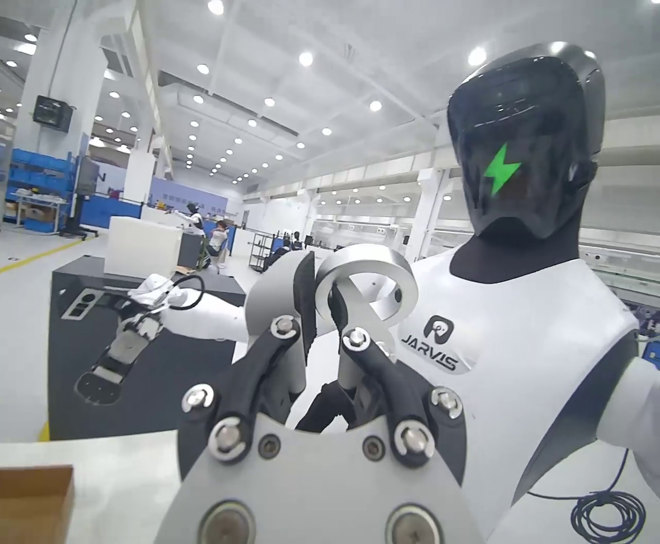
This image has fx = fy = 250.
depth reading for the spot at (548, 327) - 0.24 metres
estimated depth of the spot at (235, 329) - 0.60 metres
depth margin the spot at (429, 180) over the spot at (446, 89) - 1.86 metres
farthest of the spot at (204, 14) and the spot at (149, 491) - the spot at (204, 14)
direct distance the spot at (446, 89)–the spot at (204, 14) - 4.54 metres
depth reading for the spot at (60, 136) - 4.47 metres
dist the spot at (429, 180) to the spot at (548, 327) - 6.97 metres
